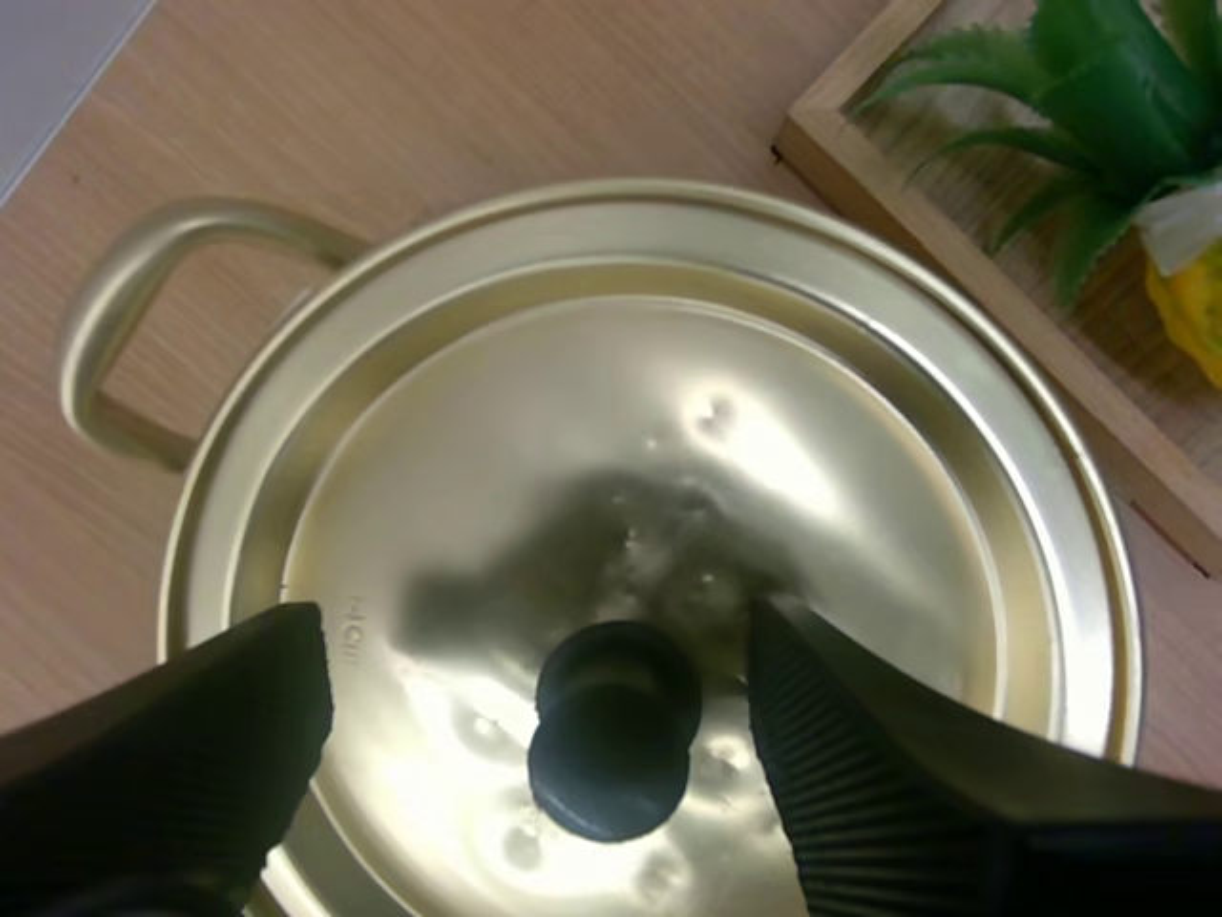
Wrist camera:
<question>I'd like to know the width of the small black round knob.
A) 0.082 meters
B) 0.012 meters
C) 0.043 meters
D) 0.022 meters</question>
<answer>D</answer>
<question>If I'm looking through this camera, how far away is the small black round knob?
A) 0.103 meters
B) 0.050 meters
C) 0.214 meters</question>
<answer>A</answer>
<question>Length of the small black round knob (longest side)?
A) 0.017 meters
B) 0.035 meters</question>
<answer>B</answer>
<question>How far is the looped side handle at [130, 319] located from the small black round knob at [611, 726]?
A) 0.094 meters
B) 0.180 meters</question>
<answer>A</answer>
